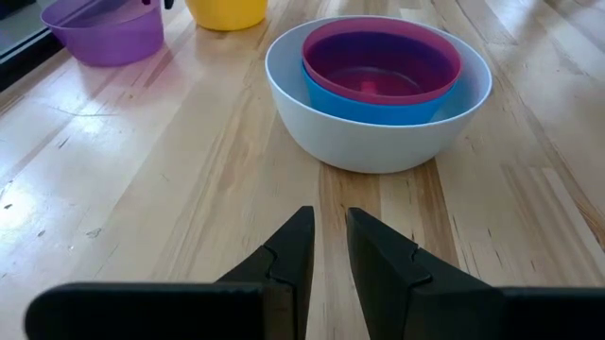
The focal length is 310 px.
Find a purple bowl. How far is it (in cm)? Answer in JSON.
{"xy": [108, 29], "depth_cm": 30.3}
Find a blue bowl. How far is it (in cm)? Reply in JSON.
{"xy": [383, 114], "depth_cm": 19.5}
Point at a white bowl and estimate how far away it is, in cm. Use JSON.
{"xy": [357, 146], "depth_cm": 19.0}
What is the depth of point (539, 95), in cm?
29.4
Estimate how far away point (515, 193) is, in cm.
21.3
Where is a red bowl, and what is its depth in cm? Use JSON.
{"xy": [376, 59], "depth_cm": 28.3}
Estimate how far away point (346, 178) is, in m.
0.223
